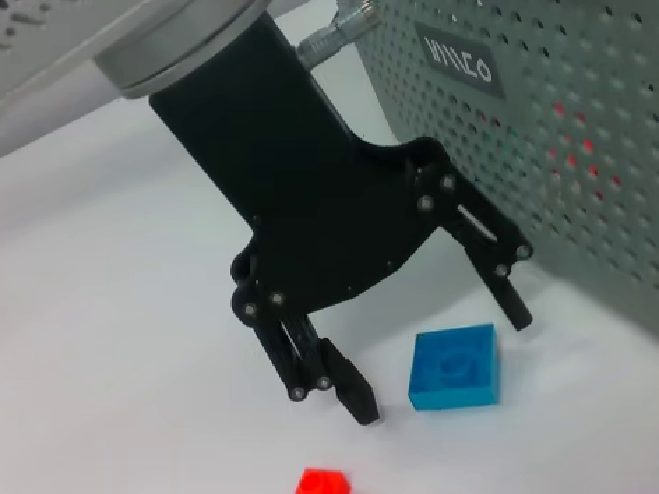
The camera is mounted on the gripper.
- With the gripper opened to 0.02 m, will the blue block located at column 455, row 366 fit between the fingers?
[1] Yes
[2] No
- 2
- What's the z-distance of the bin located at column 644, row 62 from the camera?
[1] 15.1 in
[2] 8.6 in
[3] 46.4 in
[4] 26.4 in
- 2
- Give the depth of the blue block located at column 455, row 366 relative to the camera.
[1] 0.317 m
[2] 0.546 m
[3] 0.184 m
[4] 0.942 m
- 1
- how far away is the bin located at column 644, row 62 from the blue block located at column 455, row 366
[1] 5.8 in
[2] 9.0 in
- 1
